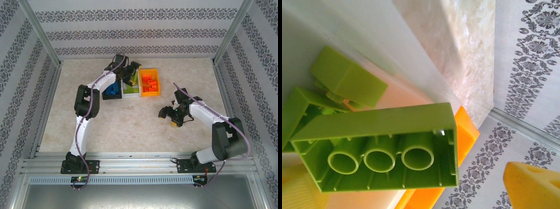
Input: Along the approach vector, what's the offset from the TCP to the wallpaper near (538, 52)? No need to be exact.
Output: 238 millimetres more.
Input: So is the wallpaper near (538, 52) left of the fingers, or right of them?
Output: Right, as far as I can tell.
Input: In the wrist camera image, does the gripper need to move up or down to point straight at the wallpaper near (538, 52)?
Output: Camera frame says up.
